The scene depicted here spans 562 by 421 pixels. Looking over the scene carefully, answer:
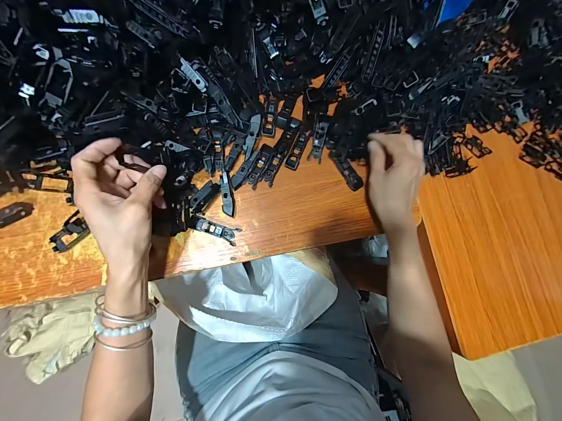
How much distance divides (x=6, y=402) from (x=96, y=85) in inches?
41.24

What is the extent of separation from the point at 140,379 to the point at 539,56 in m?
0.76

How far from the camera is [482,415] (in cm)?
68.8

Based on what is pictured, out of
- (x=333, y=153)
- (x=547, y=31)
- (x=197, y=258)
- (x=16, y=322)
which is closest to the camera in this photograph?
(x=197, y=258)

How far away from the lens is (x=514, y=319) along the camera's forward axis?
1.178 feet

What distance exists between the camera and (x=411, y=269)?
0.31 metres

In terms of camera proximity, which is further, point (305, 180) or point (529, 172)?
point (529, 172)

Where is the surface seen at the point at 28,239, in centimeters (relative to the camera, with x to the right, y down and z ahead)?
(-32.3, 3.8, 31.1)

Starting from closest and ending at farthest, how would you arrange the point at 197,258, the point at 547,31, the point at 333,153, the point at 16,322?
the point at 197,258
the point at 333,153
the point at 547,31
the point at 16,322

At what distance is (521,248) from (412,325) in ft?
0.77

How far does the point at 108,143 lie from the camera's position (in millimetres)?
240

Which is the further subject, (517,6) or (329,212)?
(517,6)

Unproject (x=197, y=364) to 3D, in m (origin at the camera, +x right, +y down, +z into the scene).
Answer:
(-0.137, 0.256, 0.402)

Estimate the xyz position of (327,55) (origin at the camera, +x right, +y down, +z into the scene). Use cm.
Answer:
(6.9, -22.8, 35.7)

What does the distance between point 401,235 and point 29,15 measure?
0.46m

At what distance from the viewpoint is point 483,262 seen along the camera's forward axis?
0.37m

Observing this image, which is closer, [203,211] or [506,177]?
[203,211]

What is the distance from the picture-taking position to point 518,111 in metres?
0.40

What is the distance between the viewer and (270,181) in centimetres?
35.5

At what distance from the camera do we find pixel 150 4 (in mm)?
265

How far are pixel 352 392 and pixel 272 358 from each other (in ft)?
0.40

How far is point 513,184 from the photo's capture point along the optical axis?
394 mm

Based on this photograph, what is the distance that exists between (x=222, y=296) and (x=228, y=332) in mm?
77
